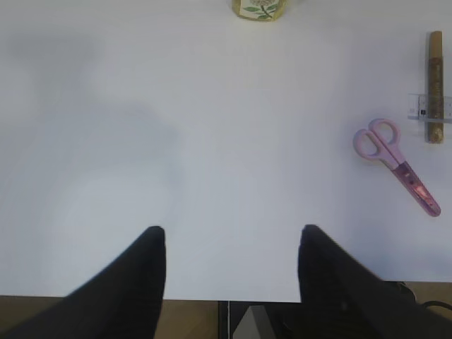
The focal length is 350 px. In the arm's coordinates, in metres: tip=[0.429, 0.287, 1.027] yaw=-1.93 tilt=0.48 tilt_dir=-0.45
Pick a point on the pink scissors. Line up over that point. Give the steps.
Pink scissors: pixel (388, 153)
Going straight down, the gripper lands at: (217, 214)
Offset right in the image ≈ 0.192 m
Offset up in the image ≈ 0.069 m
Image right, in the arm's axes = (cos(yaw), sin(yaw)) = (cos(-1.93), sin(-1.93)) = (-0.352, -0.936)
Image up, in the arm's axes = (-sin(yaw), cos(yaw)) = (0.936, -0.352)
Move = offset right × image right + offset up × image up = 0.192 × (-0.352, -0.936) + 0.069 × (0.936, -0.352) = (-0.003, -0.204) m
Goal = tip + move = (0.429, 0.287) + (-0.003, -0.204) = (0.426, 0.083) m
Length of the move = √((-0.003)² + (-0.204)²) = 0.204 m
Already lined up (within 0.02 m)? 0.204 ≥ 0.02, so no
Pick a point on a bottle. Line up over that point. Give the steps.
Bottle: pixel (253, 10)
Going straight down, the gripper lands at: (217, 214)
Offset right in the image ≈ 0.037 m
Offset up in the image ≈ 0.221 m
Image right, in the arm's axes = (cos(yaw), sin(yaw)) = (cos(-1.93), sin(-1.93)) = (-0.352, -0.936)
Image up, in the arm's axes = (-sin(yaw), cos(yaw)) = (0.936, -0.352)
Move = offset right × image right + offset up × image up = 0.037 × (-0.352, -0.936) + 0.221 × (0.936, -0.352) = (0.194, -0.112) m
Goal = tip + move = (0.429, 0.287) + (0.194, -0.112) = (0.623, 0.175) m
Length of the move = √(0.194² + (-0.112)²) = 0.224 m
Already lined up (within 0.02 m)? 0.224 ≥ 0.02, so no
